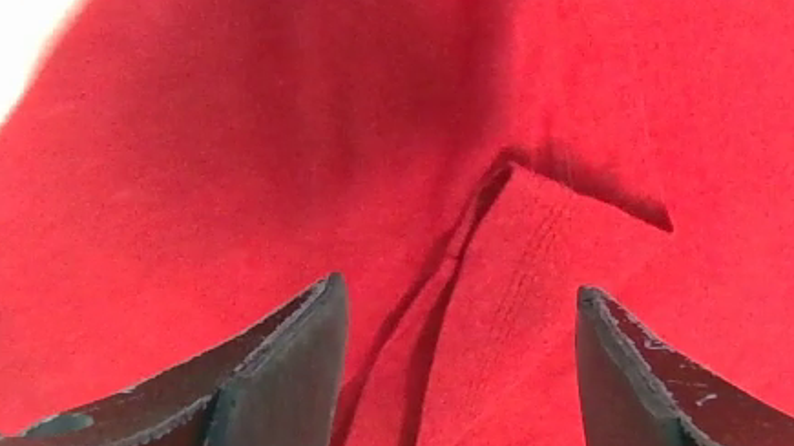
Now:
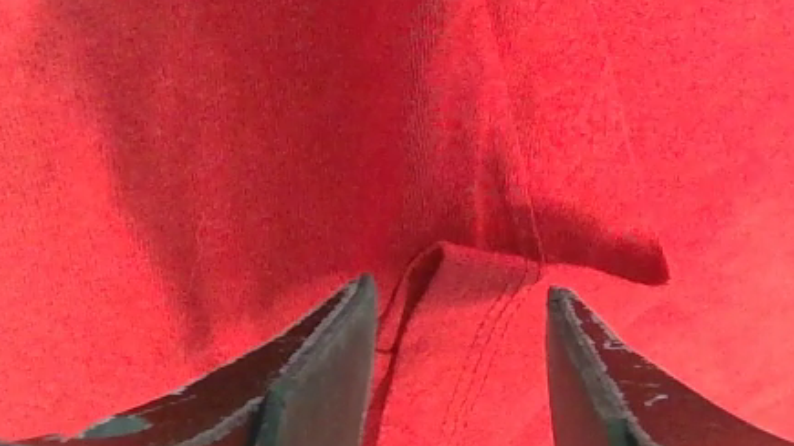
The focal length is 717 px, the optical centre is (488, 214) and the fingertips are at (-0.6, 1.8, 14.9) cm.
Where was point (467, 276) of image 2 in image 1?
[522, 199]
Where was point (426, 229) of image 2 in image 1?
[495, 156]
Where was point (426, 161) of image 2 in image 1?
[501, 103]
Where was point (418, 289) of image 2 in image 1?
[484, 205]
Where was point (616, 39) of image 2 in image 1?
[640, 34]
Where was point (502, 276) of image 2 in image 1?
[552, 199]
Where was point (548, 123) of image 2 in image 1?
[587, 93]
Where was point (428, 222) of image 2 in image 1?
[496, 151]
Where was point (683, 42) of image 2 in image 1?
[691, 43]
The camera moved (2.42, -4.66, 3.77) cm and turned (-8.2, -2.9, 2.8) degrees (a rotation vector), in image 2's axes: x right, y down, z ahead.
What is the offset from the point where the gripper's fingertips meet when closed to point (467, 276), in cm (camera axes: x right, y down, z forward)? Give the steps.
Match in image 1: (522, 199)
Lens distortion: small
Without the rotation = (522, 199) rotated by (8.2, 2.9, -2.8) degrees = (556, 93)
Parallax in y = 93 - 276 = -183 px
Pixels from centre = 93 - 214 = -121 px
Depth = (focal length · move down - pixels from centre · move ahead) / parallax = (717 · (-4.66) - (-121) · 3.77) / (-183) = (-3341.22 - (-456.17)) / (-183) = -2885.05 / (-183) = 15.8 cm
Right of the camera = (x - centre x) · depth / focal length = (467 - 488) · 15.8 / 717 = -0.5 cm
Down from the camera = (y - centre y) · depth / focal length = (276 - 214) · 15.8 / 717 = 1.4 cm
Offset = (right, down, depth) - fingertips = (-0.5, 1.4, 15.8) - (-0.6, 1.8, 14.9) = (0.1, -0.4, 0.9) cm
Is that point where the fingertips would close? maybe
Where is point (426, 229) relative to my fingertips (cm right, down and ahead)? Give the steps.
Match in image 1: (495, 156)
Lens distortion: small
Without the rotation = (495, 156) rotated by (8.2, 2.9, -2.8) degrees = (526, 49)
Parallax in y = 49 - 229 = -180 px
Pixels from centre = 49 - 214 = -165 px
Depth = (focal length · move down - pixels from centre · move ahead) / parallax = (717 · (-4.66) - (-165) · 3.77) / (-180) = (-3341.22 - (-622.05)) / (-180) = -2719.17 / (-180) = 15.1 cm
Right of the camera = (x - centre x) · depth / focal length = (426 - 488) · 15.1 / 717 = -1.3 cm
Down from the camera = (y - centre y) · depth / focal length = (229 - 214) · 15.1 / 717 = 0.3 cm
Offset = (right, down, depth) - fingertips = (-1.3, 0.3, 15.1) - (-0.6, 1.8, 14.9) = (-0.7, -1.5, 0.2) cm
Is that point where the fingertips would close? maybe
